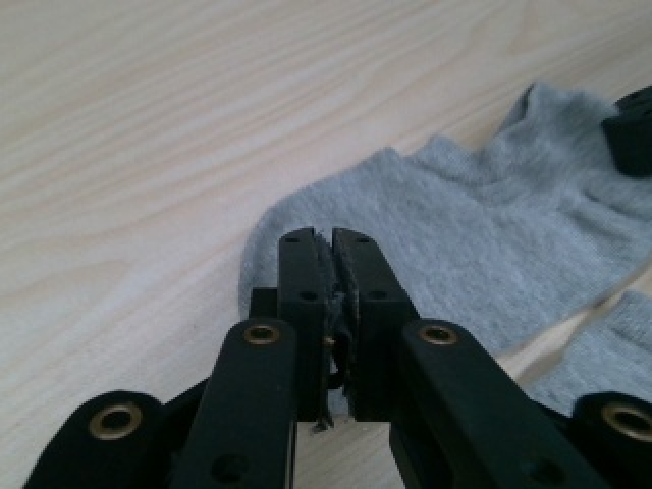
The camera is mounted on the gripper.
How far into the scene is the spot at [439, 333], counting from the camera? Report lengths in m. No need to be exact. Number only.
0.07
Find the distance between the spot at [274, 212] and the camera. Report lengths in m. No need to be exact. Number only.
0.16
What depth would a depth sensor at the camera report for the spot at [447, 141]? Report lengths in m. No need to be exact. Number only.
0.18
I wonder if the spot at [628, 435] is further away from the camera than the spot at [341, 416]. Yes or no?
no
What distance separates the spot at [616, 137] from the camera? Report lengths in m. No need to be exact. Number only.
0.16
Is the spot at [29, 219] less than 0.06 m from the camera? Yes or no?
no
